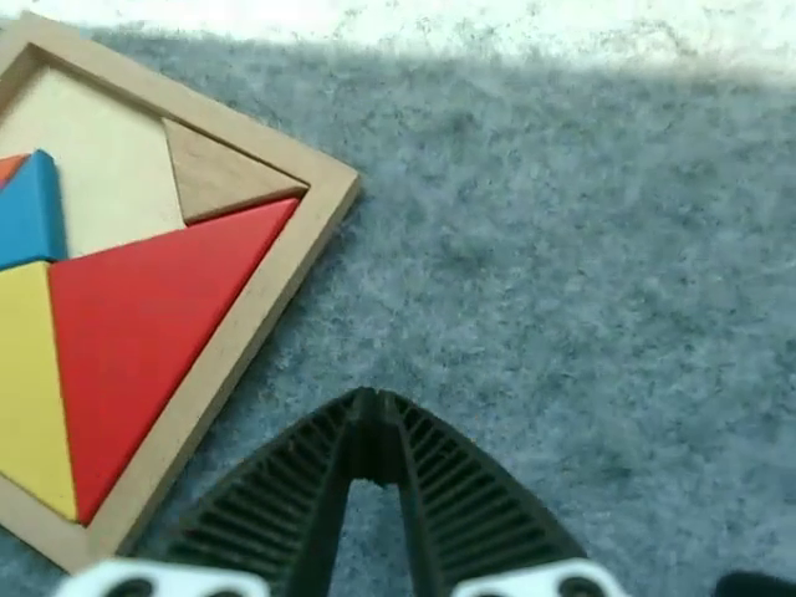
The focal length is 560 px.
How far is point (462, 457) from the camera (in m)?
0.104
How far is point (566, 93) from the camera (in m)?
0.164
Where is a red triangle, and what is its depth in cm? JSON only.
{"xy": [139, 307], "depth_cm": 14.3}
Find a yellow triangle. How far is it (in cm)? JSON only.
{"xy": [34, 448], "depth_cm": 13.5}
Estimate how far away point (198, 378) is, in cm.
13.8
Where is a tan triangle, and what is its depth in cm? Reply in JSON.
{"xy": [219, 180], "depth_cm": 15.1}
